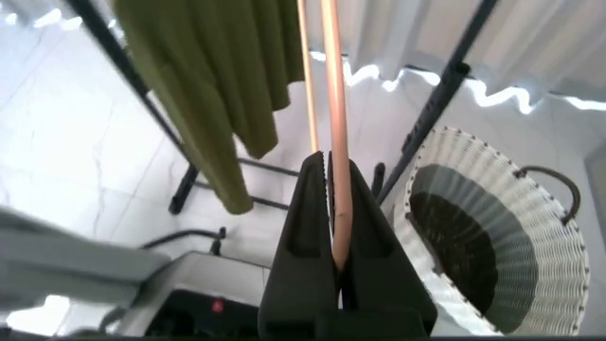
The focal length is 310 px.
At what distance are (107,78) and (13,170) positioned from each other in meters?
0.550

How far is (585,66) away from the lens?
1.155 metres

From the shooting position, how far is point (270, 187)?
3.937 feet

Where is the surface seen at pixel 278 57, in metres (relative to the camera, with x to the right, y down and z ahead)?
(-0.052, -0.262, 0.711)

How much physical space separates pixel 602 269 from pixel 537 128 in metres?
0.589

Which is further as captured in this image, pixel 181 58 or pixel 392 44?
pixel 392 44

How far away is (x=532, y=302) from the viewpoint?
719 millimetres

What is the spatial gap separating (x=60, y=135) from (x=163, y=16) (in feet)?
4.232

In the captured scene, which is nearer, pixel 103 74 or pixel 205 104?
pixel 205 104

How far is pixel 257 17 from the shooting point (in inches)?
23.74

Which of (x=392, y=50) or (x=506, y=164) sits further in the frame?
(x=392, y=50)

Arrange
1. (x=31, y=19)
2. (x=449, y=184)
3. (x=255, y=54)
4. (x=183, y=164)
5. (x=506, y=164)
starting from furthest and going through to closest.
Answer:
(x=31, y=19) > (x=183, y=164) > (x=449, y=184) > (x=506, y=164) > (x=255, y=54)

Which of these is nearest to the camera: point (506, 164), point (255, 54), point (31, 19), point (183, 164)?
point (255, 54)

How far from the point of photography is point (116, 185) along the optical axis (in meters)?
1.214

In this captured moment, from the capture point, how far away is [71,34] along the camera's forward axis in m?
1.542

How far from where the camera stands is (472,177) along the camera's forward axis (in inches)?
33.70

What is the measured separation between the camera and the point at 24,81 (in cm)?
144.0

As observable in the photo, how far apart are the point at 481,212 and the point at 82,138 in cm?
155.4

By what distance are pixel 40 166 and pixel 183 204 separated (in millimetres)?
660

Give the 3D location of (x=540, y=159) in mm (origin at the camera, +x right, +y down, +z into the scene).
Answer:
(993, -43, 1257)

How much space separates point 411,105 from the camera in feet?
4.542

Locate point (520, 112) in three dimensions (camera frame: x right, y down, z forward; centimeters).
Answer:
(97.4, -25.7, 134.7)

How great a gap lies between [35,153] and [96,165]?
0.287 metres
